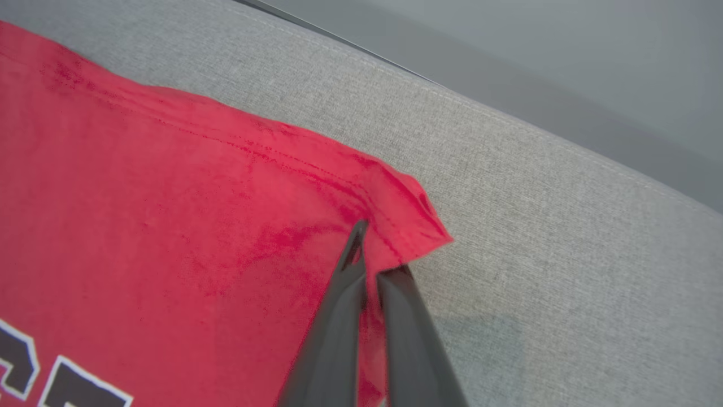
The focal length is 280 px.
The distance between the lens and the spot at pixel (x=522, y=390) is 148 mm.
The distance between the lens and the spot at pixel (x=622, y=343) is 156 mm.
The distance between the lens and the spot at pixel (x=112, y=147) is 166 mm.
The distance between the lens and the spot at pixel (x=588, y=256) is 168 mm.
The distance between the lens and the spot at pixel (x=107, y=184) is 159 mm.
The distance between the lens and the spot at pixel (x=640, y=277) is 167 mm.
